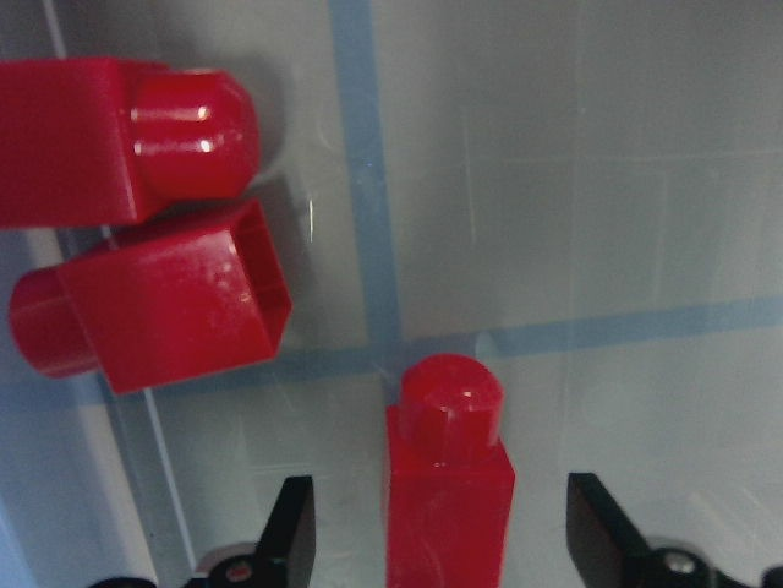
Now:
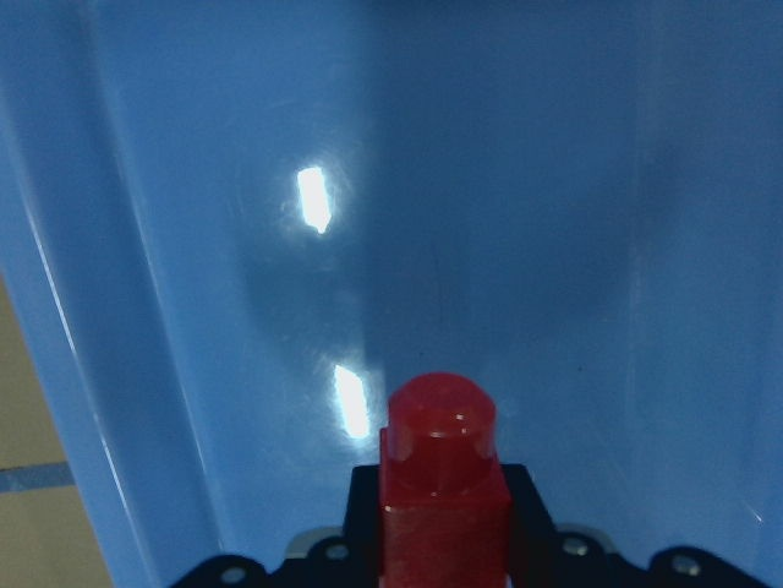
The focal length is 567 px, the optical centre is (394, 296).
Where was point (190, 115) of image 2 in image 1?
out of view
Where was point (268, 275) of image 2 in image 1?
out of view
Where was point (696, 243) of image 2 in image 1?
out of view
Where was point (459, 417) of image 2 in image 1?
moved
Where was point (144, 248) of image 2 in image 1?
out of view
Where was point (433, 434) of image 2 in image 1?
moved
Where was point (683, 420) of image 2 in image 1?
out of view
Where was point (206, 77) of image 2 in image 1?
out of view
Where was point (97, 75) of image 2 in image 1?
out of view
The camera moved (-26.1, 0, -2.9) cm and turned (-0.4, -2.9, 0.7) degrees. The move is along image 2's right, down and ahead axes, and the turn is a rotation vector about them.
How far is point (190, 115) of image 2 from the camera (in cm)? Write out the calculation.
Match in image 1: out of view, so can't triangulate
Depth ≈ 15.8 cm
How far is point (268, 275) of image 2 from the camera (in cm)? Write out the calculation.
Match in image 1: out of view, so can't triangulate
Depth ≈ 17.5 cm
